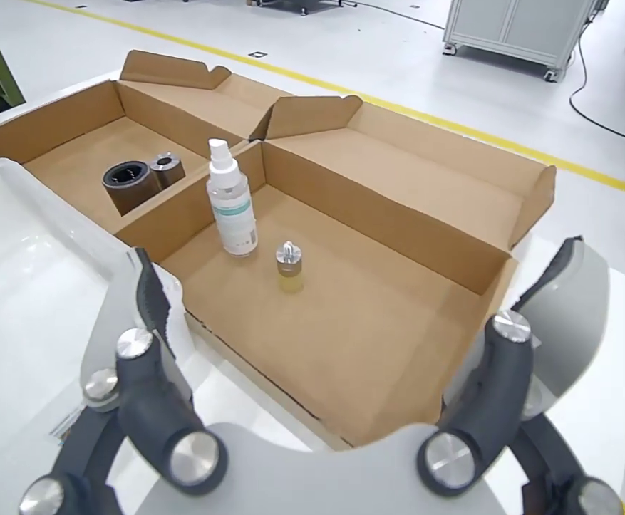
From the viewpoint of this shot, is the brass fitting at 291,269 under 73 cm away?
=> Yep
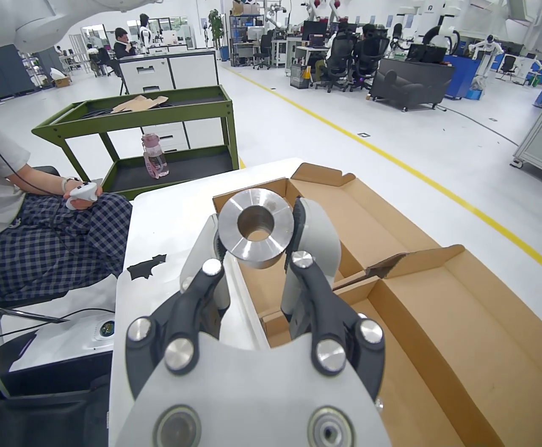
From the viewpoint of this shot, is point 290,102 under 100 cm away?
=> Nope
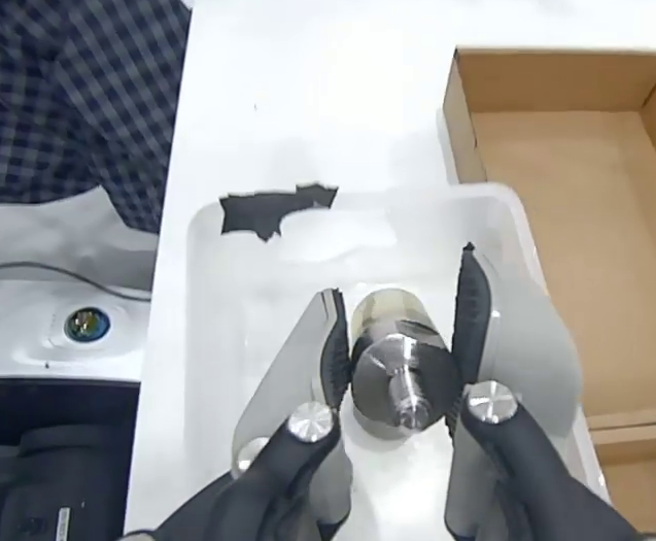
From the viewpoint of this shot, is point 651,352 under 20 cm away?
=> Nope
